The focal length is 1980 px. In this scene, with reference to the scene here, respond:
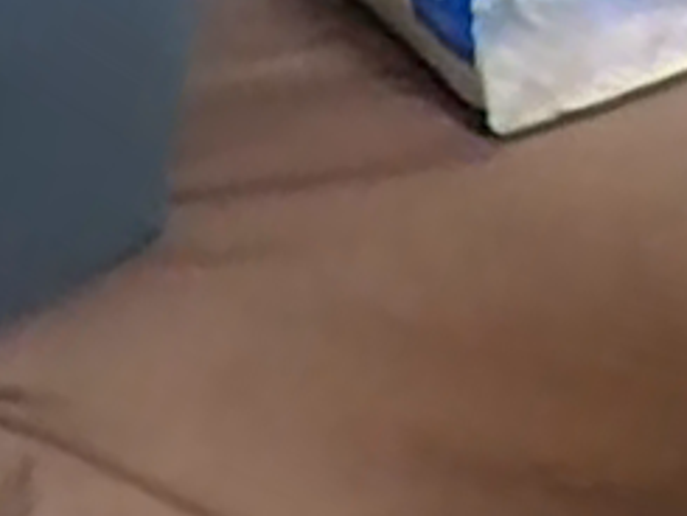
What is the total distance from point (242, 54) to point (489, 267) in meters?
0.125

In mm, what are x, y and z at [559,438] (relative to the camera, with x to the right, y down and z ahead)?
(61, 51, 559)

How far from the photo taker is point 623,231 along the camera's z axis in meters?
0.559

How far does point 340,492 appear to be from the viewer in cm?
55.0

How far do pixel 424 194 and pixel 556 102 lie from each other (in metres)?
0.051

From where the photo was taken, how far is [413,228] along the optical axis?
1.793 ft

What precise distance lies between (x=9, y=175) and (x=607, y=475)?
0.187 m

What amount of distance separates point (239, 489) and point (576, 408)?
9.8 cm

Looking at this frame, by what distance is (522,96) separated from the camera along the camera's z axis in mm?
563

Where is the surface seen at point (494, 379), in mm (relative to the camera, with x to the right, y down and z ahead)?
(43, 34, 555)

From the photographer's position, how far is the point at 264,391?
0.549 metres

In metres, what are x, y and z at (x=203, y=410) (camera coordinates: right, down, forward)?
(-0.038, 0.042, 0.546)

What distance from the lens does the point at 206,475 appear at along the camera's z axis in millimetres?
540

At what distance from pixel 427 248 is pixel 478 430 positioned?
0.053m

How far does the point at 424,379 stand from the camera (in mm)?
553

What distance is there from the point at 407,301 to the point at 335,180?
0.042 metres

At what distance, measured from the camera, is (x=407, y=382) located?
55.2 cm

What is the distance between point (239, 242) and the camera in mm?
560
